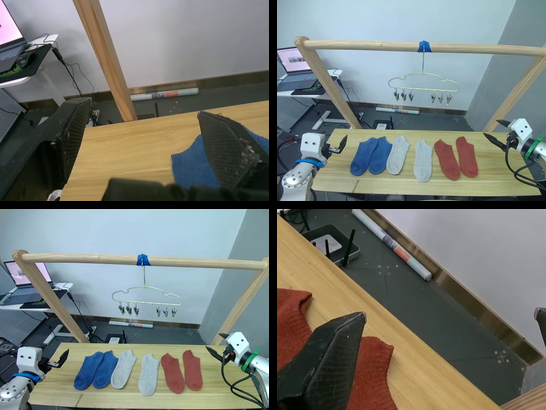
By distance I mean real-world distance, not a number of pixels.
> how far is it the spot at (450, 379) to the spot at (390, 323)
Tell me briefly.
Estimated: 0.106 m.
> What is the depth value of the spot at (340, 298)? Answer in a sentence.
Its depth is about 0.350 m.
> Please tell me the depth of the spot at (426, 256) as seen from the camera. Tell me briefly.
1.250 m or so.
> Guess how far the spot at (390, 323) is from the lens. Answer in a sentence.
The spot at (390, 323) sits about 0.338 m away.
